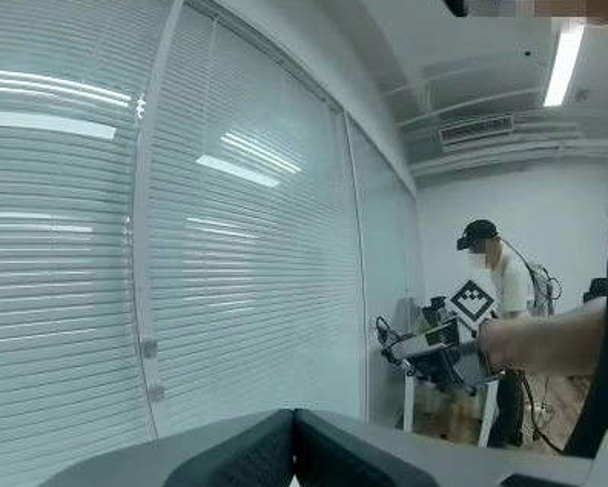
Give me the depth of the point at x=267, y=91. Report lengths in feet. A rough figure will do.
3 feet
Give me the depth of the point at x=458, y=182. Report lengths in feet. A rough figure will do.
10 feet
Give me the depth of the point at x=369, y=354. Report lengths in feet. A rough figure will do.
4 feet
